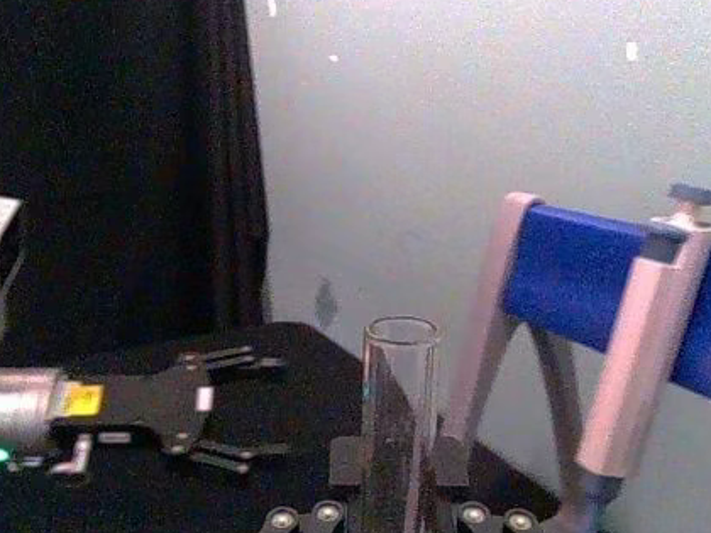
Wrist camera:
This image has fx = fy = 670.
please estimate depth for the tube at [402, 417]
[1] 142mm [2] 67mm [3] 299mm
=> [1] 142mm
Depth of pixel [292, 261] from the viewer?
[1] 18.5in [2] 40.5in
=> [2] 40.5in
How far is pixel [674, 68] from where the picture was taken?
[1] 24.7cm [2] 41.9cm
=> [2] 41.9cm
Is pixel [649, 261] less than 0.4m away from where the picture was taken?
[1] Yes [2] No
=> [1] Yes
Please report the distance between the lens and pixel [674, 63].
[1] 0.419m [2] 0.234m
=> [1] 0.419m
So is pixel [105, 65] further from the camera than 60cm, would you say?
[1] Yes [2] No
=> [1] Yes
